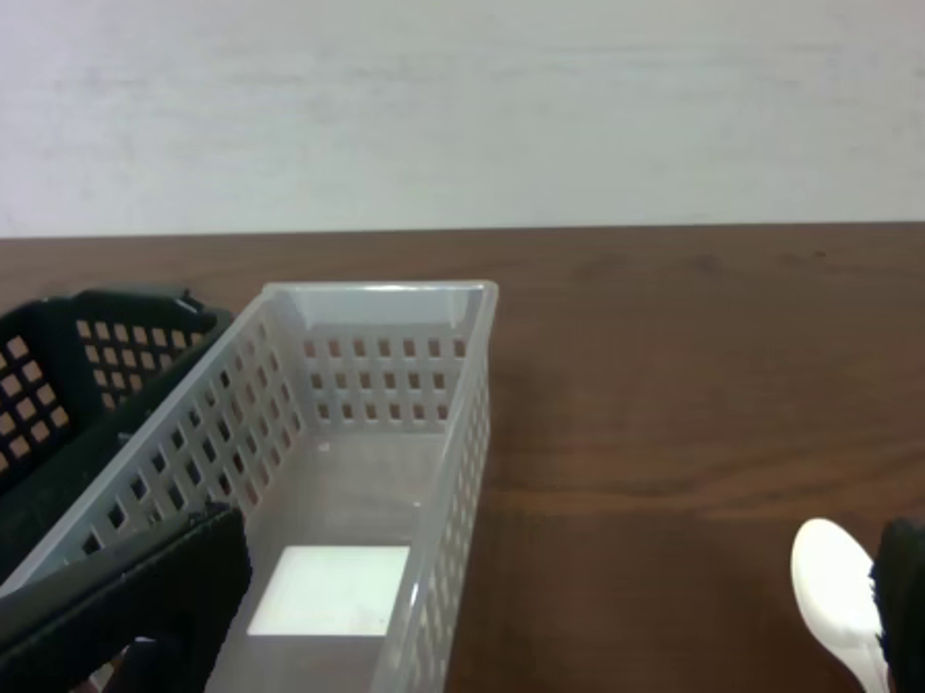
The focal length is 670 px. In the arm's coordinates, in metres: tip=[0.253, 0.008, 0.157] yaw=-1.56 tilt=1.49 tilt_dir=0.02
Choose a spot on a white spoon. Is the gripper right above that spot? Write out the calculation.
White spoon: at (830, 559)
Going straight down, the gripper lands: below the image
Offset right in the image: about 0.103 m
Offset up in the image: about 0.135 m
Image right, in the arm's axes = (cos(yaw), sin(yaw)) = (cos(-1.56), sin(-1.56)) = (0.011, -1.000)
Image up, in the arm's axes = (-sin(yaw), cos(yaw)) = (1.000, 0.011)
Move = offset right * image right + offset up * image up = 0.103 * (0.011, -1.000) + 0.135 * (1.000, 0.011) = (0.136, -0.102) m
Target = tip + move = (0.253, 0.008) + (0.136, -0.102) = (0.389, -0.094) m
Distance to move = sqrt(0.136^2 + (-0.102)^2) = 0.170 m
Lined up (within 0.02 m)? 0.170 >= 0.02, so no
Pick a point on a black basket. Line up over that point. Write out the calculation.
Black basket: at (94, 338)
Going straight down, the gripper lands: below the image
Offset right in the image: about -0.255 m
Offset up in the image: about 0.237 m
Image right, in the arm's axes = (cos(yaw), sin(yaw)) = (cos(-1.56), sin(-1.56)) = (0.011, -1.000)
Image up, in the arm's axes = (-sin(yaw), cos(yaw)) = (1.000, 0.011)
Move = offset right * image right + offset up * image up = -0.255 * (0.011, -1.000) + 0.237 * (1.000, 0.011) = (0.234, 0.258) m
Target = tip + move = (0.253, 0.008) + (0.234, 0.258) = (0.487, 0.266) m
Distance to move = sqrt(0.234^2 + 0.258^2) = 0.348 m
Lined up before the move (within 0.02 m)? 0.348 >= 0.02, so no
